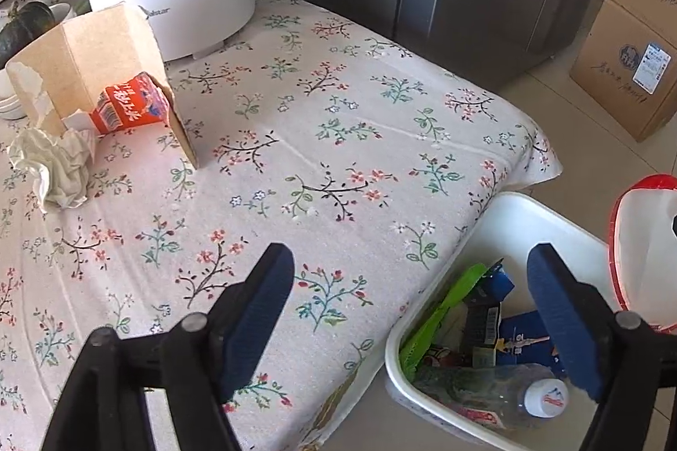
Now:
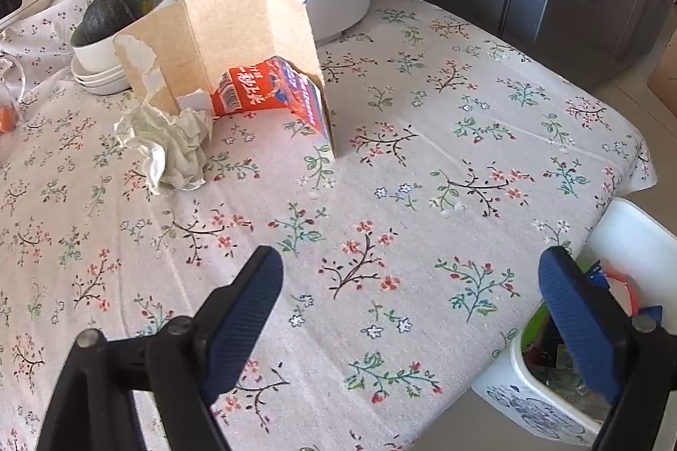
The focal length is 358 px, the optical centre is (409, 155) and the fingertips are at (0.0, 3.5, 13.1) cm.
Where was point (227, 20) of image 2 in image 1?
[98, 40]
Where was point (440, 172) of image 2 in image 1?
[296, 177]
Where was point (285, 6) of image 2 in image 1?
[139, 23]
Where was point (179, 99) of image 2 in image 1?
[64, 120]
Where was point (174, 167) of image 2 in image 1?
[58, 187]
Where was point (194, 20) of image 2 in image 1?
[72, 43]
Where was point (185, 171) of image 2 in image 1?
[68, 189]
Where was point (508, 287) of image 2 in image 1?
[359, 295]
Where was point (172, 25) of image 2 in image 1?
[53, 49]
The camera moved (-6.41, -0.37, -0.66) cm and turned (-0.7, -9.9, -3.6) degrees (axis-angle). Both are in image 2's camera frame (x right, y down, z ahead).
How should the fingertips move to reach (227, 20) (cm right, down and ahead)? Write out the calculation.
In image 1: (98, 40)
Lens distortion: too large to triangulate
Estimated depth ~ 23.6 cm
Right of the camera ~ -14.0 cm
Down from the camera ~ -10.5 cm
Offset = (right, down, depth) - fingertips = (-14.0, -10.5, 23.6) - (0.0, 3.5, 13.1) = (-14.0, -14.0, 10.5) cm
Between the fingers? no
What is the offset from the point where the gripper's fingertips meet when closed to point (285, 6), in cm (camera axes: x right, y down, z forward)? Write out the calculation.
In image 1: (139, 23)
Lens distortion: too large to triangulate
Estimated depth ~ 21.6 cm
Right of the camera ~ -8.3 cm
Down from the camera ~ -10.1 cm
Offset = (right, down, depth) - fingertips = (-8.3, -10.1, 21.6) - (0.0, 3.5, 13.1) = (-8.3, -13.6, 8.5) cm
Between the fingers? no
